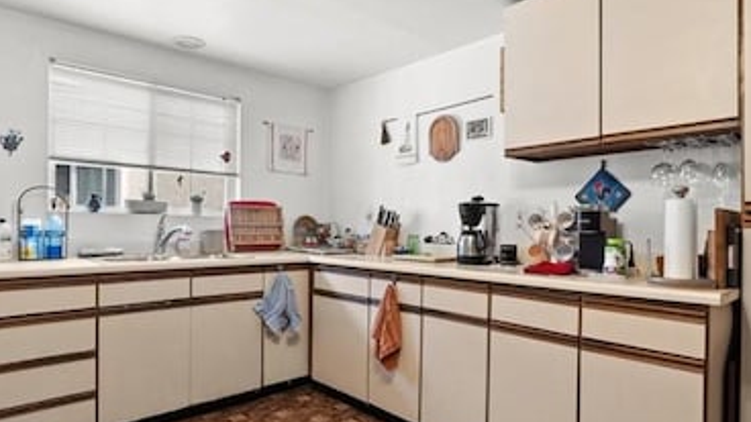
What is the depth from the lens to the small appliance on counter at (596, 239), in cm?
236.5
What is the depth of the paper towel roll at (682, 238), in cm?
191.2
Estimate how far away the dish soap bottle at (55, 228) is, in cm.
288.5
